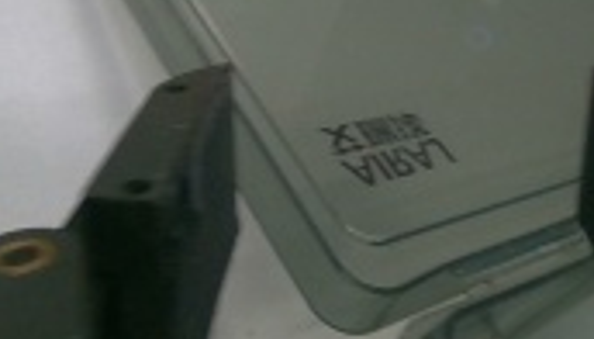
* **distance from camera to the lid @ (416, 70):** 188 millimeters
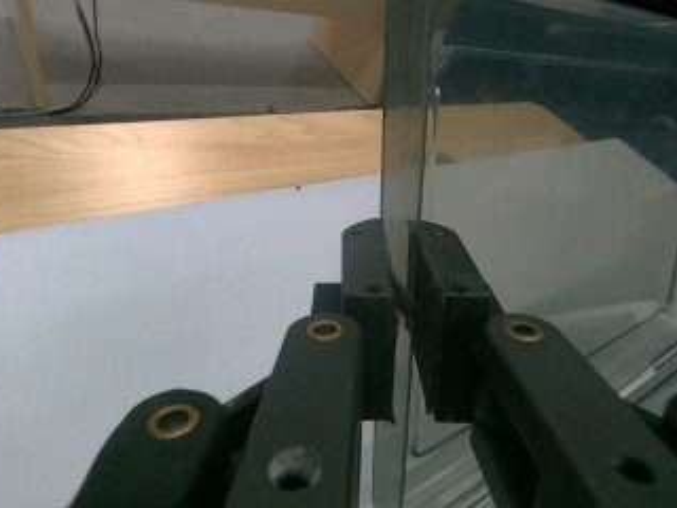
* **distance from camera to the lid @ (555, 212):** 179 millimeters
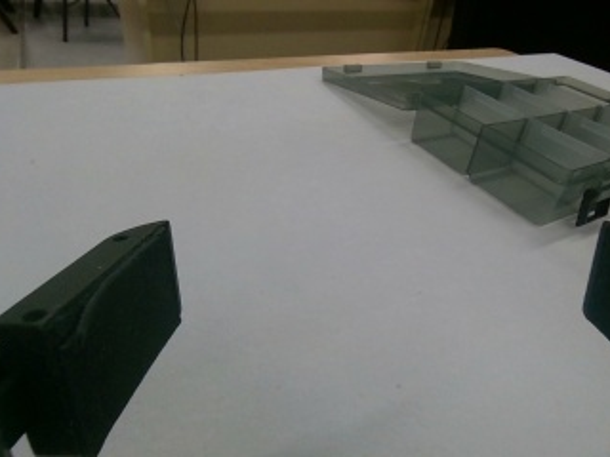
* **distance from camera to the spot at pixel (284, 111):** 349 millimeters
